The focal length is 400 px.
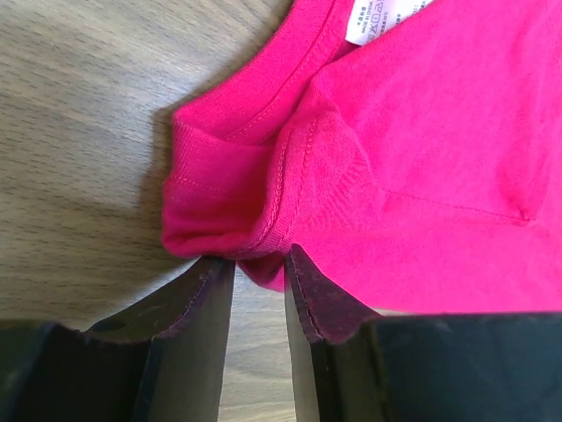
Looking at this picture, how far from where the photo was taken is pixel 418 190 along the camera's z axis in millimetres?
215

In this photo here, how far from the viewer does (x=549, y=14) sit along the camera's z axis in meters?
0.25

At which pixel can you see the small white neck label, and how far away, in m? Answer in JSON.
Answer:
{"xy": [383, 10], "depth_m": 0.166}

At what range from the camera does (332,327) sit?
0.232ft

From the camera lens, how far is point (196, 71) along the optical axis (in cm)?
13.3

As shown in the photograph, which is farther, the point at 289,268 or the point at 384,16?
the point at 384,16

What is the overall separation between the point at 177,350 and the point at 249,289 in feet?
0.35

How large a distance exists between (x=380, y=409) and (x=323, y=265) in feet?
0.50

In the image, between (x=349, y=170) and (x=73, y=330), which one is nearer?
(x=73, y=330)

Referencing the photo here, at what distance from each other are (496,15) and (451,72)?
4.6 cm

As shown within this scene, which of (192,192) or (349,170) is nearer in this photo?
(192,192)

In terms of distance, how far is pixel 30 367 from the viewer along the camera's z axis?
0.107 feet

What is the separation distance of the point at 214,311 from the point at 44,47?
0.09 metres

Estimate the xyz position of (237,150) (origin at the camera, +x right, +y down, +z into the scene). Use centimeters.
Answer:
(-1.6, -2.2, 14.3)

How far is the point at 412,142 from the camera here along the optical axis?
20.3cm

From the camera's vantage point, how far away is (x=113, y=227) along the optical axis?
0.13 metres

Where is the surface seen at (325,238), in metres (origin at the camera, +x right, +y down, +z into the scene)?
(0.020, 0.012, 0.178)

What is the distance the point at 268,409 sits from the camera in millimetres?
201
